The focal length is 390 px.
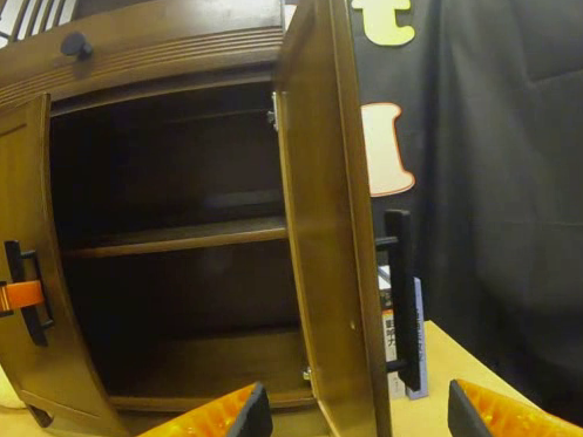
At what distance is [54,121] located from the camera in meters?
0.454

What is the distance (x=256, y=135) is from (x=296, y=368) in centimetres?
50.7

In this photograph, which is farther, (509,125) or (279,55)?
(509,125)

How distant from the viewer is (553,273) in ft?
2.203

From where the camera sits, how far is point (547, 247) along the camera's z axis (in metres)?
0.694

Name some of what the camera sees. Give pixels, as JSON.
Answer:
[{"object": "shoe cabinet", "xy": [120, 224]}]

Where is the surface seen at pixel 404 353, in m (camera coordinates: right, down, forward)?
(0.077, 0.109, 0.242)

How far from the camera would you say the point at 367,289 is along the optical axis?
195mm

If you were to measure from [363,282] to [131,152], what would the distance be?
0.688 metres

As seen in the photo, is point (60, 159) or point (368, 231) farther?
point (60, 159)

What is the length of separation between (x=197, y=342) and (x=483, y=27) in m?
1.216

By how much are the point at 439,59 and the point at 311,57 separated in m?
1.094

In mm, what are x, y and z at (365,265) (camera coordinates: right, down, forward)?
(39, 28, 194)

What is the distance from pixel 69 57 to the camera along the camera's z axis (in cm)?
40.2

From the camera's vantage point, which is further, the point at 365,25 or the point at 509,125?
the point at 365,25

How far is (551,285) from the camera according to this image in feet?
2.212

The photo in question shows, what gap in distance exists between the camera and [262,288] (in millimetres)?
812

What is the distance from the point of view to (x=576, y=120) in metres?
0.596
